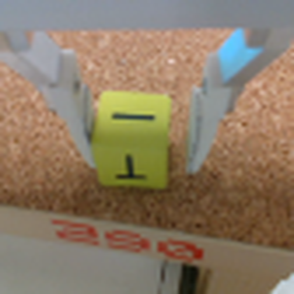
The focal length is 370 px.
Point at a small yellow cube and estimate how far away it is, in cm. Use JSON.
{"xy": [131, 138], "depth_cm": 16.2}
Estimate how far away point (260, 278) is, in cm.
20.0
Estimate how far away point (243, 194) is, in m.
0.183
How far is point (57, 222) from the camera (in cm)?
18.7
